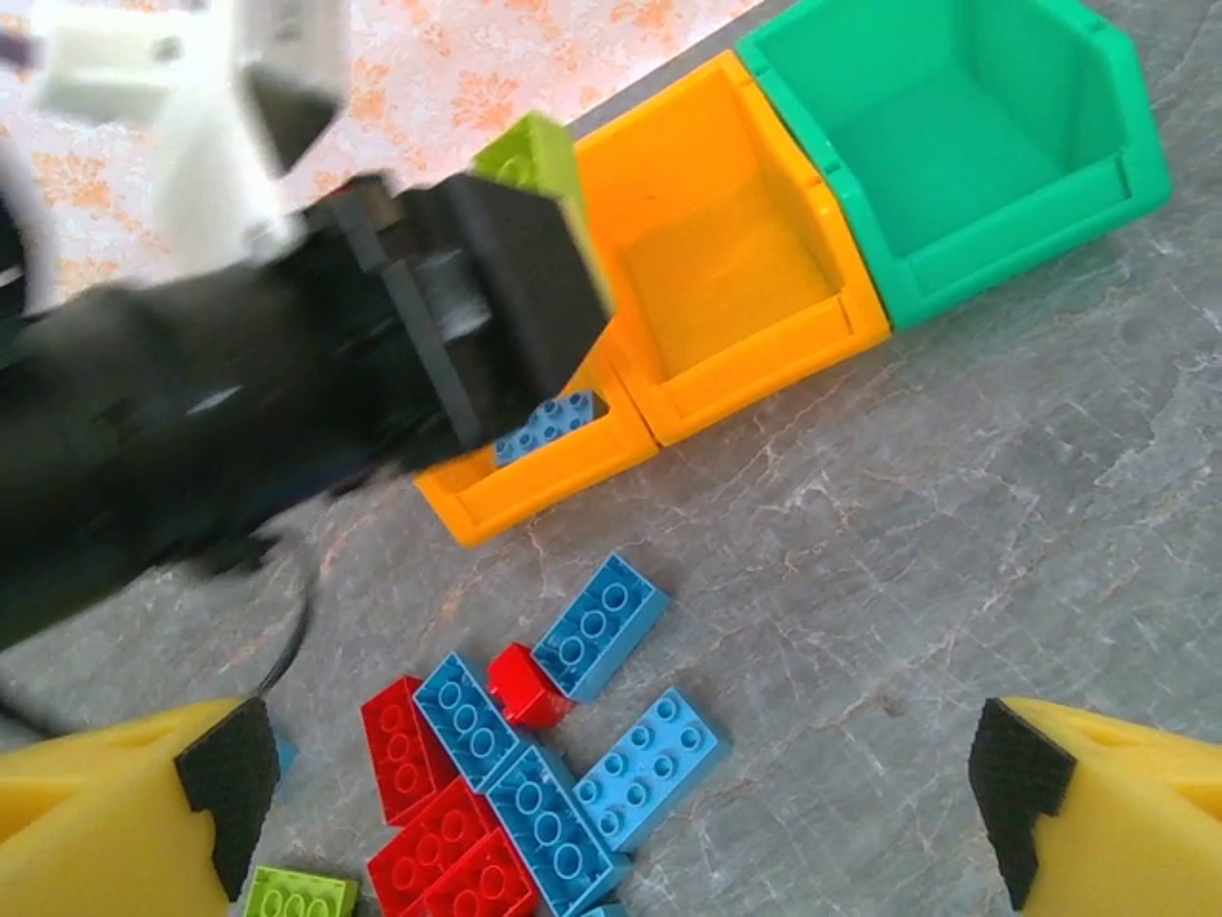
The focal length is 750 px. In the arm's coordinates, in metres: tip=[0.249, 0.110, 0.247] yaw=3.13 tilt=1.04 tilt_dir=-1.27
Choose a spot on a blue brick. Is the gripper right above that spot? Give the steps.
Blue brick: pixel (669, 753)
Where the gripper would land: (922, 819)
Offset right in the image ≈ -0.092 m
Offset up in the image ≈ 0.027 m
Image right, in the arm's axes = (cos(yaw), sin(yaw)) = (cos(3.13), sin(3.13)) = (-1.000, 0.012)
Image up, in the arm's axes = (-sin(yaw), cos(yaw)) = (-0.012, -1.000)
Move = offset right × image right + offset up × image up = -0.092 × (-1.000, 0.012) + 0.027 × (-0.012, -1.000) = (0.092, -0.028) m
Goal = tip + move = (0.249, 0.110) + (0.092, -0.028) = (0.341, 0.082) m
Length of the move = √(0.092² + (-0.028)²) = 0.096 m
Lined up (within 0.02 m)? 0.096 ≥ 0.02, so no
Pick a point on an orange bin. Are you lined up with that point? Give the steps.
Orange bin: pixel (728, 253)
Where the gripper would land: (922, 819)
Offset right in the image ≈ -0.050 m
Offset up in the image ≈ 0.300 m
Image right, in the arm's axes = (cos(yaw), sin(yaw)) = (cos(3.13), sin(3.13)) = (-1.000, 0.012)
Image up, in the arm's axes = (-sin(yaw), cos(yaw)) = (-0.012, -1.000)
Move = offset right × image right + offset up × image up = -0.050 × (-1.000, 0.012) + 0.300 × (-0.012, -1.000) = (0.046, -0.301) m
Goal = tip + move = (0.249, 0.110) + (0.046, -0.301) = (0.295, -0.191) m
Length of the move = √(0.046² + (-0.301)²) = 0.304 m
Lined up (within 0.02 m)? 0.304 ≥ 0.02, so no
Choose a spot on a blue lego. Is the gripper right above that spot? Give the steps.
Blue lego: pixel (575, 870)
Where the gripper would land: (922, 819)
Offset right in the image ≈ -0.138 m
Offset up in the image ≈ -0.016 m
Image right, in the arm's axes = (cos(yaw), sin(yaw)) = (cos(3.13), sin(3.13)) = (-1.000, 0.012)
Image up, in the arm's axes = (-sin(yaw), cos(yaw)) = (-0.012, -1.000)
Move = offset right × image right + offset up × image up = -0.138 × (-1.000, 0.012) + (-0.016) × (-0.012, -1.000) = (0.138, 0.014) m
Goal = tip + move = (0.249, 0.110) + (0.138, 0.014) = (0.387, 0.124) m
Length of the move = √(0.138² + 0.014²) = 0.139 m
Lined up (within 0.02 m)? 0.139 ≥ 0.02, so no
